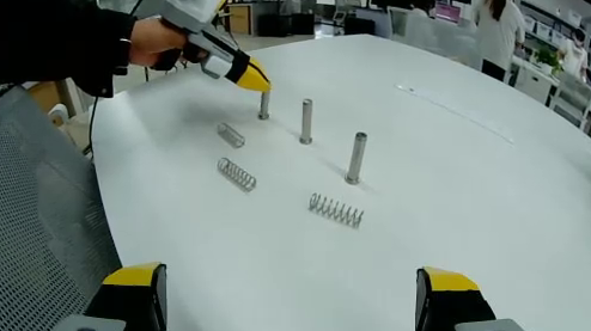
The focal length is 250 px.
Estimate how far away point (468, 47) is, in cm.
97.7
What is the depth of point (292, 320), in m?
0.154
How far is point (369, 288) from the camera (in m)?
0.172
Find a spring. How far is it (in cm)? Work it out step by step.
Pixel: (343, 214)
Endpoints: (309, 200), (360, 220)
Size in pixels = √((360 - 309)² + (220 - 200)²) = 55 px
True size ≈ 5.4 cm
Distance from the camera = focal length × true size / size in pixels = 250 × 5.4 / 55 = 24.5 cm
